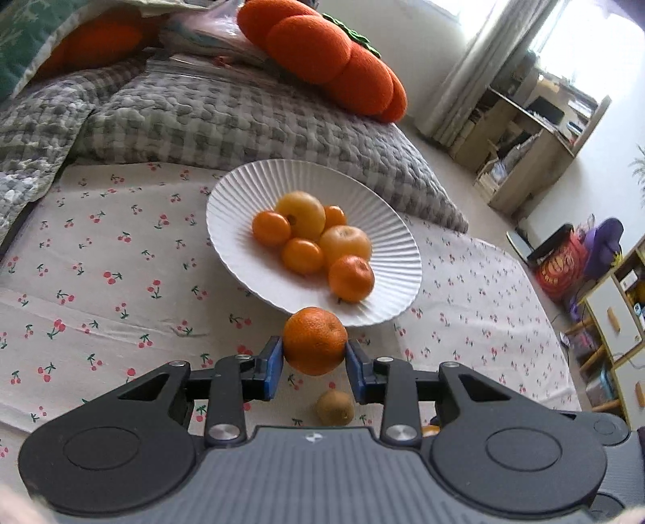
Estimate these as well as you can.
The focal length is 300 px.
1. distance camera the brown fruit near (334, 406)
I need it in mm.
Somewhere near 194 mm.
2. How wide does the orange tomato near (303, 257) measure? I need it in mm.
Somewhere near 37 mm.
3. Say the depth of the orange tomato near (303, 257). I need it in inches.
It's about 10.0 in away.
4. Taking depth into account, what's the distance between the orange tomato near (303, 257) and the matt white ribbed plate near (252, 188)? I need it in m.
It comes to 0.097 m.
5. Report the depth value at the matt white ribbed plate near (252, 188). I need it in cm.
Roughly 29.1 cm.
